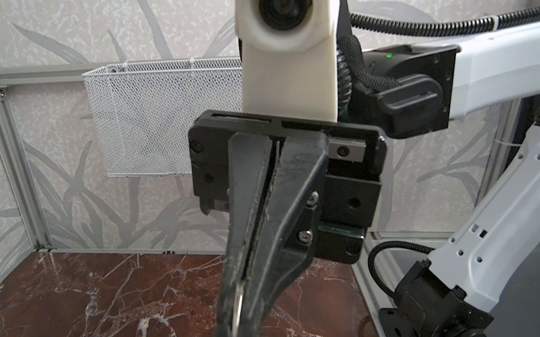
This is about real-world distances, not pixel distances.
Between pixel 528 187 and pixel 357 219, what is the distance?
0.278 m

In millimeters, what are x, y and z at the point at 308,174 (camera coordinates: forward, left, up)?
(132, -16, -2)

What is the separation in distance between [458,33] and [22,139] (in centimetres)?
78.4

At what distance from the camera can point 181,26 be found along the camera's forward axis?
55.7cm

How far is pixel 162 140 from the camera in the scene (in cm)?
57.3

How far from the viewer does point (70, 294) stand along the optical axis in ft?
1.742

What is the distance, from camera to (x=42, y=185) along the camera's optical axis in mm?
656

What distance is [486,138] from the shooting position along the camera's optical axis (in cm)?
66.5

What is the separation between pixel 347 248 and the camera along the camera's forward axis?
16.9 centimetres

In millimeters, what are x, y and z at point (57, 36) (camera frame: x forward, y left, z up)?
(547, 416, 242)

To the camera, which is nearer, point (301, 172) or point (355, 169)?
point (301, 172)

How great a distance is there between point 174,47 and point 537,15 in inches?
20.03

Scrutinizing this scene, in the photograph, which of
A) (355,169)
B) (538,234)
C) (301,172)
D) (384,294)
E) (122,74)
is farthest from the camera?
(384,294)

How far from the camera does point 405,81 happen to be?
0.756 feet

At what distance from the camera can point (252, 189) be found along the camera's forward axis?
0.419 feet

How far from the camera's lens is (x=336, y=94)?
15.7cm

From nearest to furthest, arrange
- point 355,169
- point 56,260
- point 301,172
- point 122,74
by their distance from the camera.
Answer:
1. point 301,172
2. point 355,169
3. point 122,74
4. point 56,260

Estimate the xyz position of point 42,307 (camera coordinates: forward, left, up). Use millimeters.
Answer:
(503, 414, -236)

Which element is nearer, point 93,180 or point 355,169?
point 355,169

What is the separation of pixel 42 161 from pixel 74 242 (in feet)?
0.681

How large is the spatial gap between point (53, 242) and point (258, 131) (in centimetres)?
80.4

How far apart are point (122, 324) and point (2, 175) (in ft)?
1.400

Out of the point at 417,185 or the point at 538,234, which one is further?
the point at 417,185
